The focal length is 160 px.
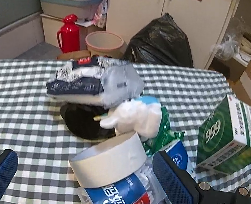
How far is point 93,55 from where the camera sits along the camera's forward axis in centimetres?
93.8

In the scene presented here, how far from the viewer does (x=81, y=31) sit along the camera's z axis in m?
0.997

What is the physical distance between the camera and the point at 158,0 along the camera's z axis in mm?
752

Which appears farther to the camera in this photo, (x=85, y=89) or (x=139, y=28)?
(x=139, y=28)

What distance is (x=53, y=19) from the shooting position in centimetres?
103.7

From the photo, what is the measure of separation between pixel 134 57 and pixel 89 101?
0.720m

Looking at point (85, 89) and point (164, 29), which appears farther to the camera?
point (164, 29)

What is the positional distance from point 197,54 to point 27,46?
1264 mm

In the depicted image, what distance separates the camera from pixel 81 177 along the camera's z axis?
0.457 feet

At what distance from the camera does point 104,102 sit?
0.166m

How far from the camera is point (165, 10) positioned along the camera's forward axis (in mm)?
776

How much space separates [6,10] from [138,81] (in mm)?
1188

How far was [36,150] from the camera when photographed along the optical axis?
0.196 m

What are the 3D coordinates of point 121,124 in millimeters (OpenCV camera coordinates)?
(-4, 25, 177)

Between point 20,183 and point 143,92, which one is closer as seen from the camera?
point 20,183

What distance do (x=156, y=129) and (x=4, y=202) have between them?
21.0 cm

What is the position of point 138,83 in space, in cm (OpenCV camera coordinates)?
(1.7, -2.3, 20.7)
